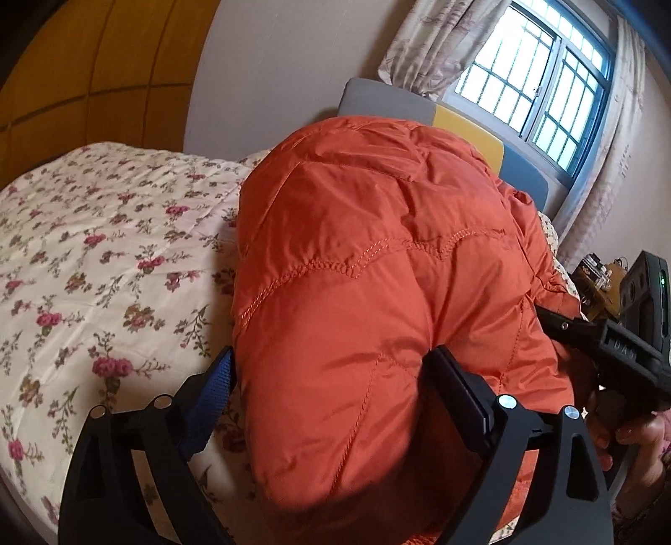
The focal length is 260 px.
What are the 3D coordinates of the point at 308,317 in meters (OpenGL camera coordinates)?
(-0.011, -0.014, -0.101)

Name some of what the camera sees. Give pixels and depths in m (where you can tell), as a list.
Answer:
- flower-print bed (105, 260)
- puffy orange quilted jacket (378, 260): 0.113 m

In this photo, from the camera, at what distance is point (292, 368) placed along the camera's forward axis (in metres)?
0.092

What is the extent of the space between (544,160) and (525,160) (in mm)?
429

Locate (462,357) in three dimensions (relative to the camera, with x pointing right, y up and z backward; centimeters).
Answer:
(5.8, -3.6, -10.6)

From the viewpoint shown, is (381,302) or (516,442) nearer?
(516,442)

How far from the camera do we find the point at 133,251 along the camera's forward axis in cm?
20.0

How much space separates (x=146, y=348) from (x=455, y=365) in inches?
7.27

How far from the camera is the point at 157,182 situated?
309 millimetres

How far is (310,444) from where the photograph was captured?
8.0cm

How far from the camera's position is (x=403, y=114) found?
87.2cm

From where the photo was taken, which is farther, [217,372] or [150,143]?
[150,143]

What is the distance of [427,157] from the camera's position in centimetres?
14.9

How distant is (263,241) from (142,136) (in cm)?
138.4

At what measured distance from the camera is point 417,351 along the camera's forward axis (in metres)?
0.107

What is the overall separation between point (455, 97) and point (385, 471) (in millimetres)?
1577

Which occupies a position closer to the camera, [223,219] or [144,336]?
[144,336]

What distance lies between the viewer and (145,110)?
79.4 centimetres
